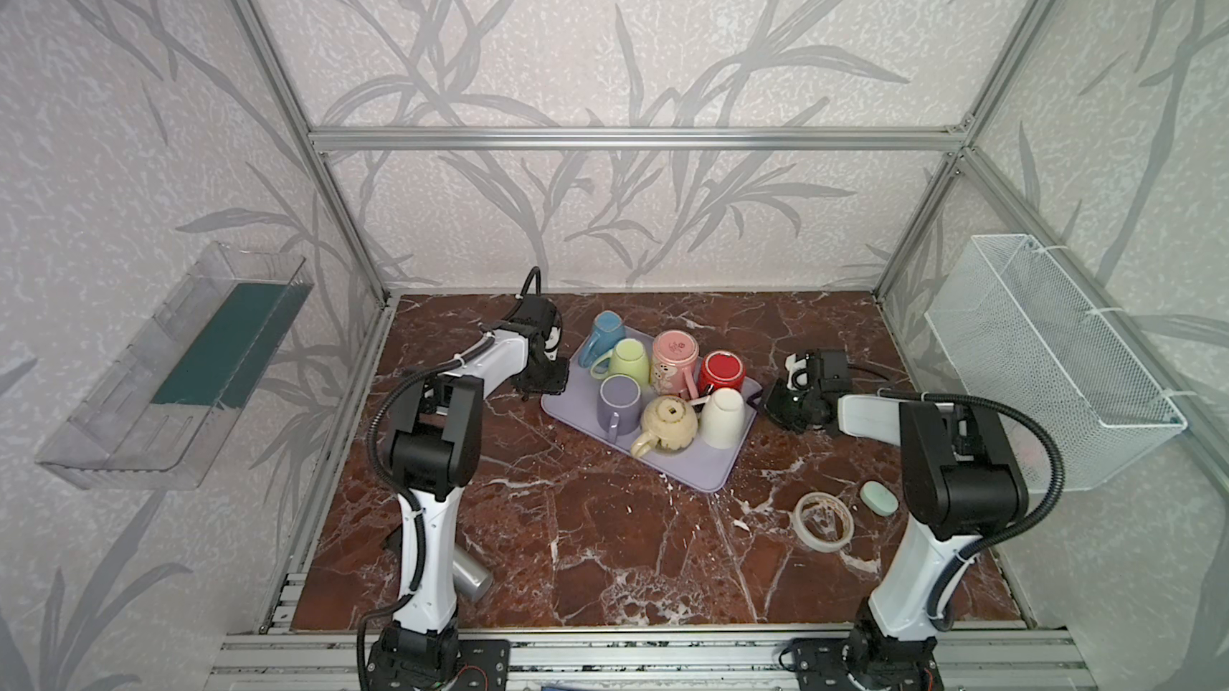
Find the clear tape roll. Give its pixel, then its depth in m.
(822, 522), 0.896 m
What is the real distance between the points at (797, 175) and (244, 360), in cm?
99.1
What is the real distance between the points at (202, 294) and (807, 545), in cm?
99.1
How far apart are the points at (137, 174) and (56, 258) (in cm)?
15.6
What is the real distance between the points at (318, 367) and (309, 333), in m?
0.074
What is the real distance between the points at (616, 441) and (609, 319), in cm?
24.1
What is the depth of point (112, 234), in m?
0.616
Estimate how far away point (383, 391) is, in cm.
107.5
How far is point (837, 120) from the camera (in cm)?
97.2
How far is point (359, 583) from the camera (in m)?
0.836
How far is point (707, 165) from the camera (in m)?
1.044
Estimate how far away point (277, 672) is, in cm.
76.2
